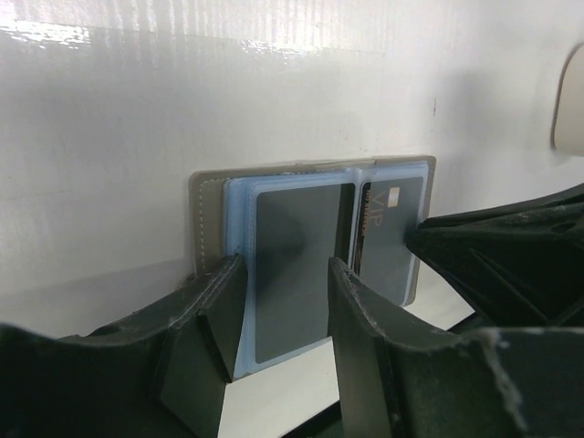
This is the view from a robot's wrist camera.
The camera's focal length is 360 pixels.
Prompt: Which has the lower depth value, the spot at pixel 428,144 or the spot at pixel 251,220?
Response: The spot at pixel 251,220

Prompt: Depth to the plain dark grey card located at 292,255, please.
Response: 162 millimetres

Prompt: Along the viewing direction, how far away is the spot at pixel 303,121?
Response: 156 millimetres

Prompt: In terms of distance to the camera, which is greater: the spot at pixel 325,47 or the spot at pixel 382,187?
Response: The spot at pixel 382,187

